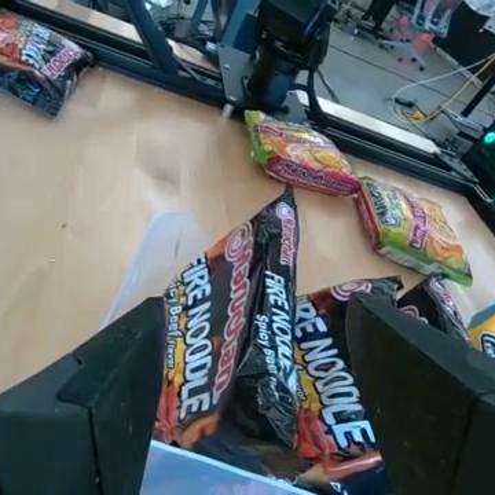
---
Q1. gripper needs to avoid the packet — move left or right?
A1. right

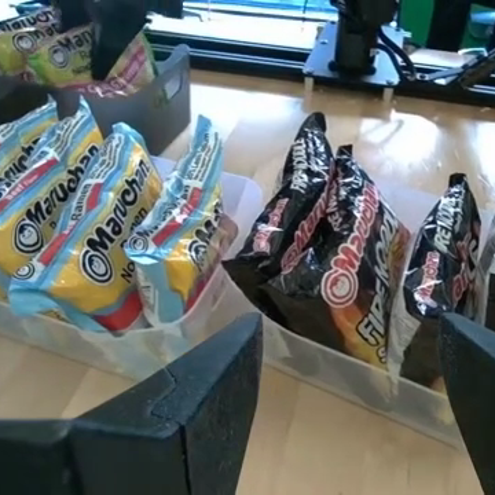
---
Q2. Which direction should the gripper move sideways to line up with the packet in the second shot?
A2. left

